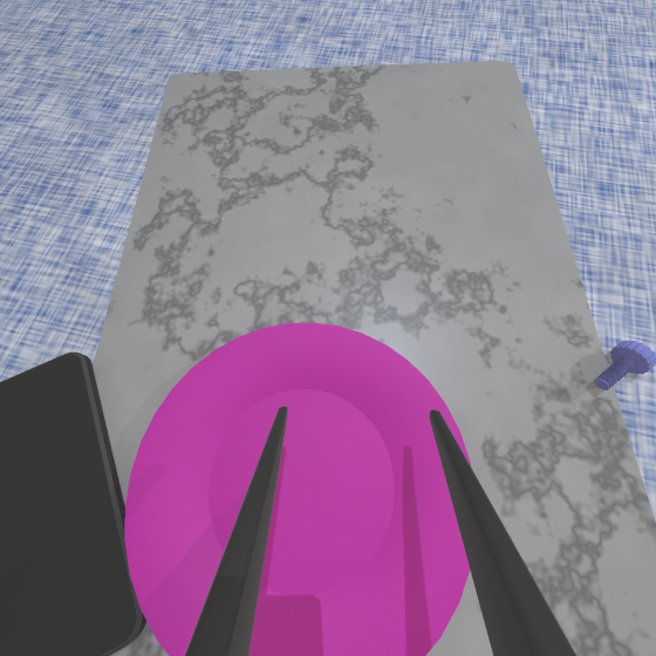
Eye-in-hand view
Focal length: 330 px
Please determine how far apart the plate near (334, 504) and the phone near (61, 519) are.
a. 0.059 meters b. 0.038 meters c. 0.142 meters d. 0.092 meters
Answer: c
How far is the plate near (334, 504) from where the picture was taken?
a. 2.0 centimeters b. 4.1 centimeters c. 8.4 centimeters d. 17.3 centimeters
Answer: d
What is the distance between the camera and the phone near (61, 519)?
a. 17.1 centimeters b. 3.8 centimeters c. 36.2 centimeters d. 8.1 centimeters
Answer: a
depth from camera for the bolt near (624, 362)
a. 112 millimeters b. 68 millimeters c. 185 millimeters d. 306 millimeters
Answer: c
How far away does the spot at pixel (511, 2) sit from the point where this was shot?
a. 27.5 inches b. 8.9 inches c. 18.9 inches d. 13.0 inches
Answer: d
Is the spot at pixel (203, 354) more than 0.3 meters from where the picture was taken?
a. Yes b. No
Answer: b
